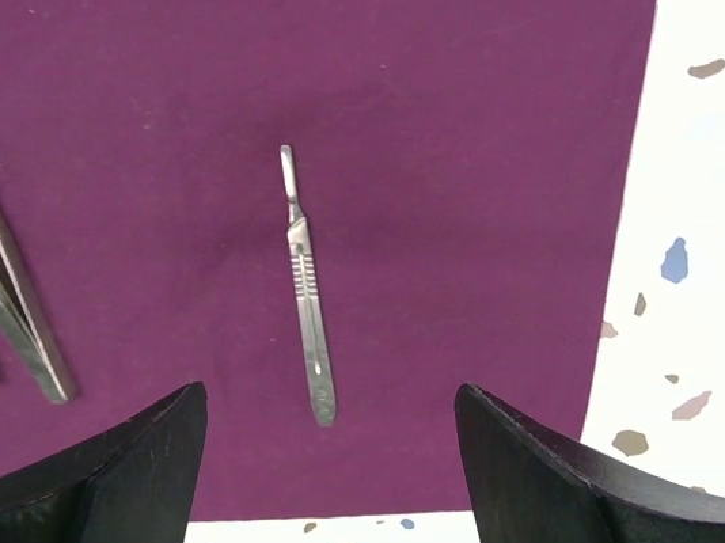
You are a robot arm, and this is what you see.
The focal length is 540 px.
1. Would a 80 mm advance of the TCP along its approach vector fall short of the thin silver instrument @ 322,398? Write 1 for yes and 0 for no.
0
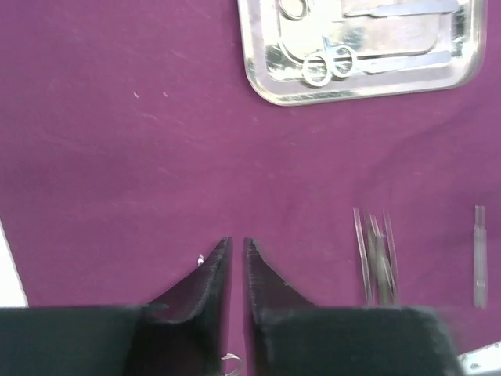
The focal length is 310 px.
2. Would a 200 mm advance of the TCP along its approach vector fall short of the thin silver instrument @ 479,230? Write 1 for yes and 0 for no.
0
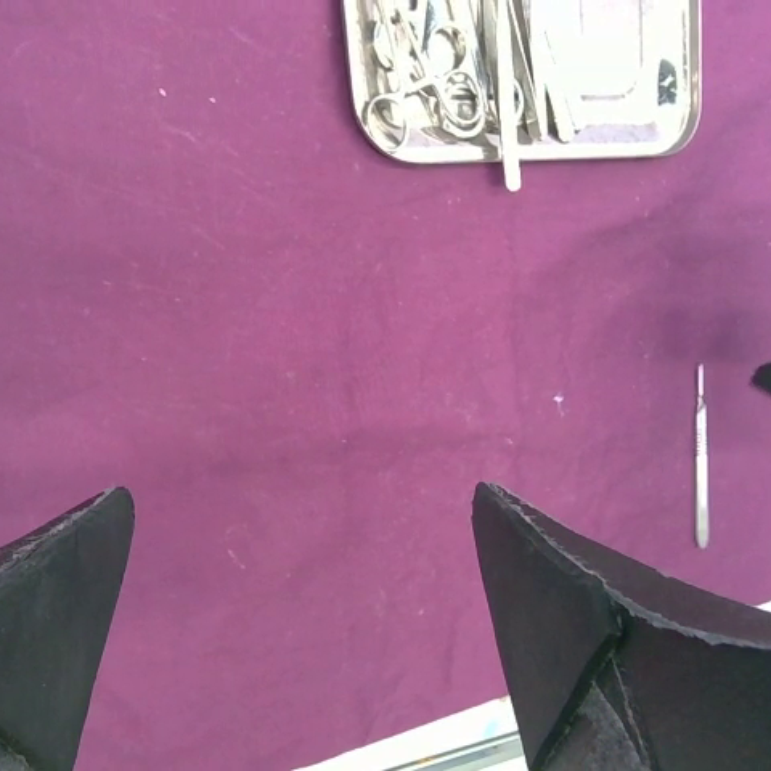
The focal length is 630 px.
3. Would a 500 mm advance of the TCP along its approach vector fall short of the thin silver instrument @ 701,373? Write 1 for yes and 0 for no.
0
